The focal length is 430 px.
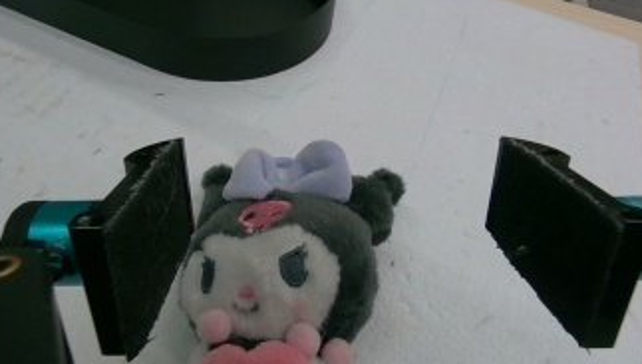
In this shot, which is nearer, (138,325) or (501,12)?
(138,325)

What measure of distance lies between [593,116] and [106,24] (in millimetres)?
297

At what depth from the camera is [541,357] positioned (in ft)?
0.566

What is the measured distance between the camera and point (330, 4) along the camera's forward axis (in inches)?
10.64

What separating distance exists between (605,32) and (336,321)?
1.108 ft

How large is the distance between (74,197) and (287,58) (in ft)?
0.461

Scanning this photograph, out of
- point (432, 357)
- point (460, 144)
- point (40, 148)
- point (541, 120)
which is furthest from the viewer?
point (541, 120)

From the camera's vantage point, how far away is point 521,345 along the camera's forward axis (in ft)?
0.573

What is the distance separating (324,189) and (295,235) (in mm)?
27

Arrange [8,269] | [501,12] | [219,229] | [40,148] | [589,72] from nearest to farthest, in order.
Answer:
1. [8,269]
2. [219,229]
3. [40,148]
4. [589,72]
5. [501,12]

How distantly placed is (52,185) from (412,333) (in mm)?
173

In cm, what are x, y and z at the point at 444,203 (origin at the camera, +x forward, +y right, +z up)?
(21.5, 6.1, -1.1)

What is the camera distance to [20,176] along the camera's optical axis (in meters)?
0.198

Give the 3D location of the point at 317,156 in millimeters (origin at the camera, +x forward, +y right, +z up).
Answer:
(158, -2, 9)

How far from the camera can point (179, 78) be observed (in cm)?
25.2

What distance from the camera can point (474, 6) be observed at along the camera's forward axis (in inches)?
13.42

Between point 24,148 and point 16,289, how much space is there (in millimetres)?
183

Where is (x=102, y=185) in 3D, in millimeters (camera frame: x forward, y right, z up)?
(199, -103, -2)

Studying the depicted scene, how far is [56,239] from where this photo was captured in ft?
0.252

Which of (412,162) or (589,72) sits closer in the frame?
(412,162)

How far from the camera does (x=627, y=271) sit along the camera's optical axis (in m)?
0.076

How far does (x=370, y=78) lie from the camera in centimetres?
27.1

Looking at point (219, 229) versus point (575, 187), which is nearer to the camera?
point (575, 187)
